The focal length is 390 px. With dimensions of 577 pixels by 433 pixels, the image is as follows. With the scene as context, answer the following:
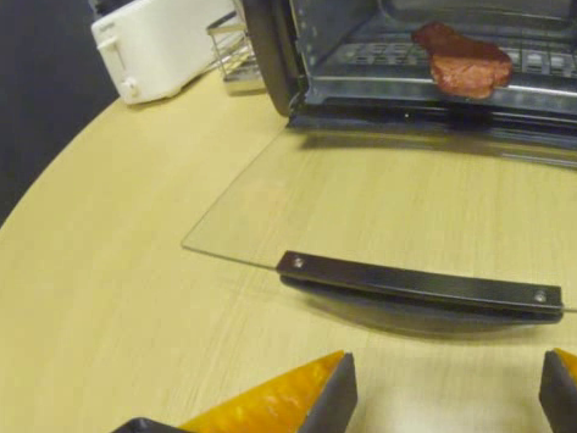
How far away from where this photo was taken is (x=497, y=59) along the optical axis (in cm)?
24.3

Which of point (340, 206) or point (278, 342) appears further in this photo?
point (340, 206)

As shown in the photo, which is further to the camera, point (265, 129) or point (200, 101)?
point (200, 101)

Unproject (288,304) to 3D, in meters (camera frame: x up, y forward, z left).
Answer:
(-0.058, 0.226, 0.003)

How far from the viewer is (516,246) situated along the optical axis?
202 mm

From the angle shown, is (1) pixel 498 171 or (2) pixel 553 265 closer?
(2) pixel 553 265

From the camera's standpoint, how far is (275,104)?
0.34m

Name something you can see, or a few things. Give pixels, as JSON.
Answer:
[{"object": "toaster oven", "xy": [493, 37]}]

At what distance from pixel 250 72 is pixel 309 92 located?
160mm

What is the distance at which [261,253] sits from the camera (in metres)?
0.26

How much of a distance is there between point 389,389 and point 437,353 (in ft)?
0.11

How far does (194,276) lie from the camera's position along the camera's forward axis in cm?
26.6

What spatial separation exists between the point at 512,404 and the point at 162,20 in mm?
573

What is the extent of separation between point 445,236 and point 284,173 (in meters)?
0.15

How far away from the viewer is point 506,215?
0.727 feet

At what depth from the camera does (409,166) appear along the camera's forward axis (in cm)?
28.5

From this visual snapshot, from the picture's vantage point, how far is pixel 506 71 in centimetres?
23.4

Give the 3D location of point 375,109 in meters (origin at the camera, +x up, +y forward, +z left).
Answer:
(0.099, 0.300, -0.065)
